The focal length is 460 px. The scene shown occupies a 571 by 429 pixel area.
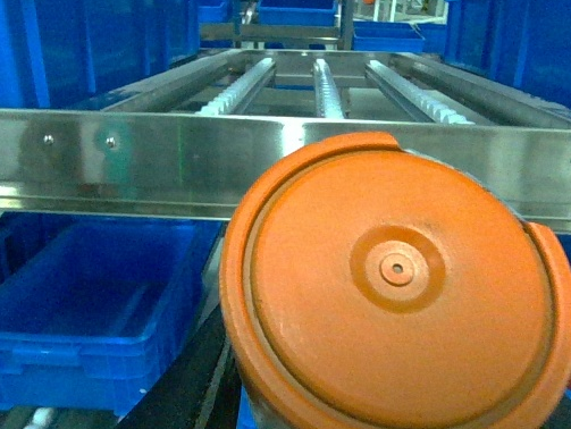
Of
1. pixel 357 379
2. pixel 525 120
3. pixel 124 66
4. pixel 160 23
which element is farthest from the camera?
pixel 160 23

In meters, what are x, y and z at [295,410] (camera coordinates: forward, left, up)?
(0.061, -0.001, -0.026)

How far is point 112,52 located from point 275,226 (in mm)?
601

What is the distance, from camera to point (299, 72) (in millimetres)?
1249

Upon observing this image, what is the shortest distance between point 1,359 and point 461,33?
44.36 inches

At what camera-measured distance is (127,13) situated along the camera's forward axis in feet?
2.051

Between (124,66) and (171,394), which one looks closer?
(171,394)

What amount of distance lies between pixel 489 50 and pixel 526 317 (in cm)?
98.0

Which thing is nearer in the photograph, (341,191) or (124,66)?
(341,191)

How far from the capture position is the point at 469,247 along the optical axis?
0.065 meters

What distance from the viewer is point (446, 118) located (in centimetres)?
56.3

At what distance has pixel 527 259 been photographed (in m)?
0.065

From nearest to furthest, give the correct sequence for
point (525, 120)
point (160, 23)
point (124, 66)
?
point (525, 120), point (124, 66), point (160, 23)

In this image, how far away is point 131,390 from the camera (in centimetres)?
74.0

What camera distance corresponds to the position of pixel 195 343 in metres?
0.077

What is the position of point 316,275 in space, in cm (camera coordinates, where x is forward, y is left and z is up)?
(6.4, -0.4, -0.8)

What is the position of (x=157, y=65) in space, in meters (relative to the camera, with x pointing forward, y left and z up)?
(0.766, 0.217, 0.253)

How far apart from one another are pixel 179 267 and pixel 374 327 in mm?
882

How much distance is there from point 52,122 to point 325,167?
0.391m

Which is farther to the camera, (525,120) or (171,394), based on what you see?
(525,120)

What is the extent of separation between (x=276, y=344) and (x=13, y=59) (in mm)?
434

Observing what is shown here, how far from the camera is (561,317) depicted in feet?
0.206

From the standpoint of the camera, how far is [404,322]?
0.063m
